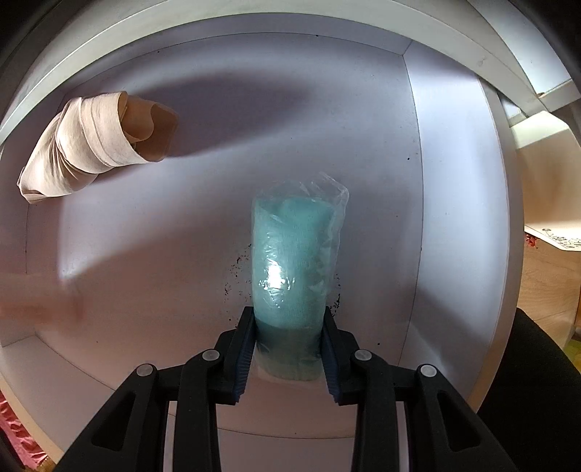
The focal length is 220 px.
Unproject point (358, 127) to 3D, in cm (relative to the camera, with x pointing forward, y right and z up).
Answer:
(12.2, 4.9, 8.2)

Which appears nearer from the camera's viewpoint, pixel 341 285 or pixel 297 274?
pixel 297 274

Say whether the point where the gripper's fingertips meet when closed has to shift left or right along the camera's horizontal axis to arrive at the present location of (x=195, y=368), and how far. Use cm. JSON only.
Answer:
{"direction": "left", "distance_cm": 3.1}

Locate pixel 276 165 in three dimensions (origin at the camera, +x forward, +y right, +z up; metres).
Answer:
(0.123, -0.004, 0.051)

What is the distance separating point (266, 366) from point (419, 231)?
0.405 feet

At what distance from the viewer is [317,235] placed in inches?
3.44

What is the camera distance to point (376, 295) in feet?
0.424

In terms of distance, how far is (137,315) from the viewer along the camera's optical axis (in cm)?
12.7

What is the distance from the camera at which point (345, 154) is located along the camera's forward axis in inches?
4.85

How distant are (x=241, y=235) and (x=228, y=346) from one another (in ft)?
0.216

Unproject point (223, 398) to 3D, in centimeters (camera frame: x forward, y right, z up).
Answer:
(5.8, -1.9, -4.7)

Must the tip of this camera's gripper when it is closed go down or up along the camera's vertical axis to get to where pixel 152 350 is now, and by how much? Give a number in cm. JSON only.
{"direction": "down", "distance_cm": 3.4}

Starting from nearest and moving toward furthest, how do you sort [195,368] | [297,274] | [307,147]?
[195,368]
[297,274]
[307,147]

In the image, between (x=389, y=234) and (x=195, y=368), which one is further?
(x=389, y=234)

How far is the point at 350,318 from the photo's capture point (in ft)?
0.426

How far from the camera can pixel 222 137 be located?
0.122m

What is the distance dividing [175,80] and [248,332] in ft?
0.598

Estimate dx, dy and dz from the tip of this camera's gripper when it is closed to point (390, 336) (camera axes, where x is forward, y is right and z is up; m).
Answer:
(0.002, 0.072, -0.021)

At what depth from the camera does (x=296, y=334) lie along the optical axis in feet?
0.301

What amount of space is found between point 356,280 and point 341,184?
58 millimetres

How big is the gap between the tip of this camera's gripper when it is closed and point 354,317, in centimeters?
4.3

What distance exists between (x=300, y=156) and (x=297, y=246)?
2.61 inches

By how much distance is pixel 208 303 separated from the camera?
0.127 metres

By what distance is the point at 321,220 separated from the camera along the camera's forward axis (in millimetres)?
88

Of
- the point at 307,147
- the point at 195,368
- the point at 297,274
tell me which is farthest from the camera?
the point at 307,147

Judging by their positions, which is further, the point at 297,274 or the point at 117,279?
the point at 117,279
